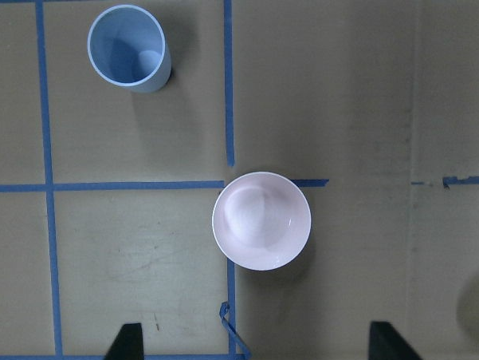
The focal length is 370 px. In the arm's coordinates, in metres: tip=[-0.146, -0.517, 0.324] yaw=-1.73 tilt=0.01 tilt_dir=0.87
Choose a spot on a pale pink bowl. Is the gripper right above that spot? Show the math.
Pale pink bowl: pixel (261, 221)
Where the gripper would land: (242, 212)
Error right in the image ~ 0.024 m
Error up in the image ~ -0.012 m
Image right, in the arm's axes = (cos(yaw), sin(yaw)) = (cos(-1.73), sin(-1.73)) = (-0.159, -0.987)
Image up, in the arm's axes = (-sin(yaw), cos(yaw)) = (0.987, -0.159)
Move = error right * image right + error up * image up = 0.024 * (-0.159, -0.987) + (-0.012) * (0.987, -0.159) = (-0.016, -0.022) m
Target = tip + move = (-0.146, -0.517) + (-0.016, -0.022) = (-0.162, -0.539) m
Distance to move = sqrt((-0.016)**2 + (-0.022)**2) = 0.027 m
Lined up (within 0.02 m)? 0.027 >= 0.02, so no
